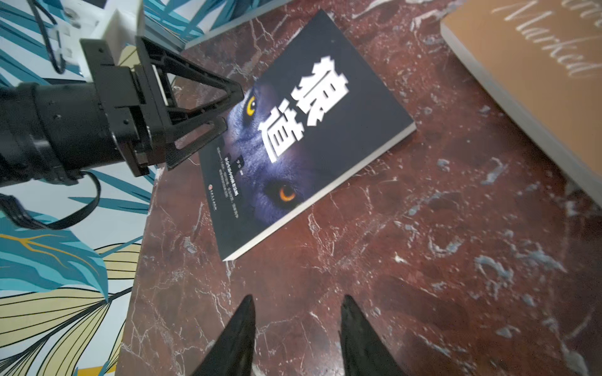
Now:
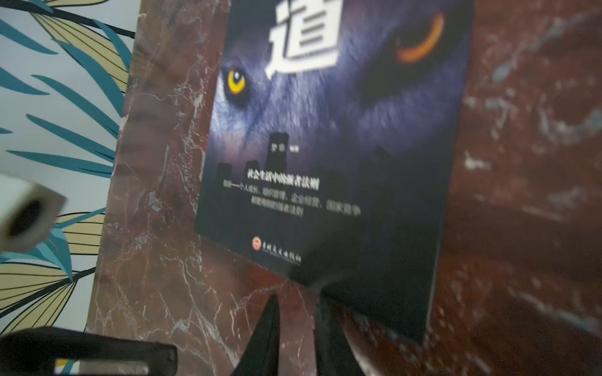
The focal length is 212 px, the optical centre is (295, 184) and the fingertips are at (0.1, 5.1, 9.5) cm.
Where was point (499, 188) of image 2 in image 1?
[410, 275]
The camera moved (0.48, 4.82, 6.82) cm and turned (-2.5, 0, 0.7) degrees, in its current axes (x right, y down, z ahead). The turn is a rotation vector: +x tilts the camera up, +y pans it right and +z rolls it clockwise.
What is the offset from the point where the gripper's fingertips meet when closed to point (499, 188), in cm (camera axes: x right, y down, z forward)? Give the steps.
Match in image 1: (410, 275)
Lens distortion: small
Without the rotation = (410, 275) rotated by (2.5, 0, -0.7) degrees = (409, 263)
Parallax in x = 409 - 499 = -90 px
Pixels from centre = 409 - 295 = 114 px
Depth = (focal length · move right - pixels from centre · move ahead) / parallax = (212 · 0.48 - 114 · 6.82) / (-90) = (101.76 - 777.48) / (-90) = -675.72 / (-90) = 7.5 cm
Right of the camera = (x - centre x) · depth / focal length = (499 - 295) · 7.5 / 212 = 7.2 cm
Down from the camera = (y - centre y) · depth / focal length = (188 - 184) · 7.5 / 212 = 0.1 cm
Offset = (right, down, depth) - fingertips = (7.2, 0.1, 7.5) - (0.1, 5.1, 9.5) = (7.1, -5.0, -2.0) cm
If I closed now, would that point be between the fingertips? no
